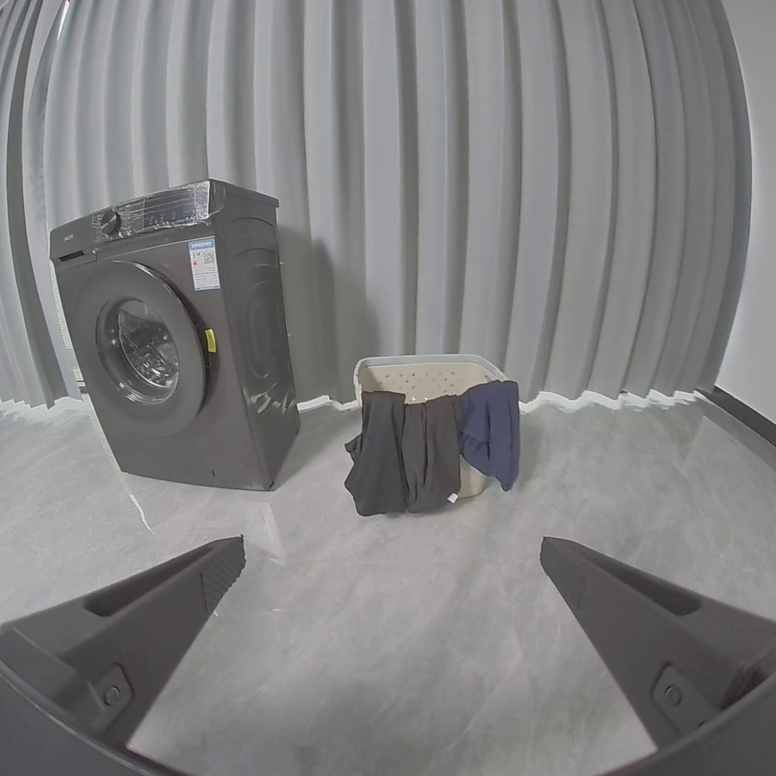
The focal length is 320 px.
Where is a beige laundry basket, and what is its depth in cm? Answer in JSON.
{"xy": [415, 377], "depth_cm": 94.8}
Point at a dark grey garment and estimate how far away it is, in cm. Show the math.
Pixel: (431, 422)
Endpoints: (402, 454), (458, 453)
Apparent size = sqrt((458 - 402)^2 + (454 - 453)^2) = 56 px
True size ≈ 13.1 cm
Depth = focal length * true size / apparent size = 320 * 13.1 / 56 = 74.9 cm
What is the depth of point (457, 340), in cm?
127.3
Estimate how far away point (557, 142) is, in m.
0.893
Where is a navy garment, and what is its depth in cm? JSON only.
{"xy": [489, 409], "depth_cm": 69.5}
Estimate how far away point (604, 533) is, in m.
0.697
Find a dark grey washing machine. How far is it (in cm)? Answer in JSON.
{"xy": [171, 289], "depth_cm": 60.1}
